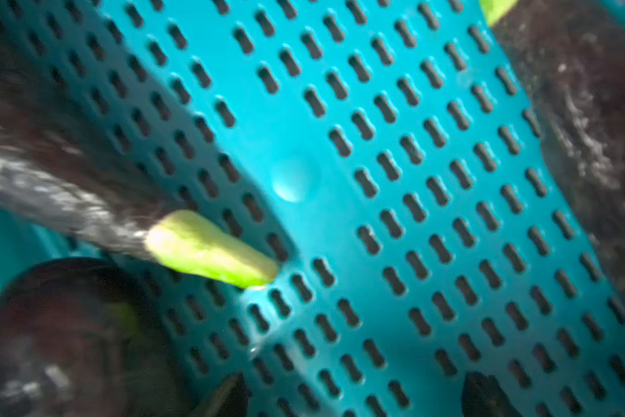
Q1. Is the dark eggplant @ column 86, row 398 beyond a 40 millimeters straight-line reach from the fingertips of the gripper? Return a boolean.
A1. True

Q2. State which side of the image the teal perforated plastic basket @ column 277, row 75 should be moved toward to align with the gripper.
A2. Right.

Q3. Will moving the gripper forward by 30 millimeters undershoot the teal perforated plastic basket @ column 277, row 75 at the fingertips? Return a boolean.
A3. True

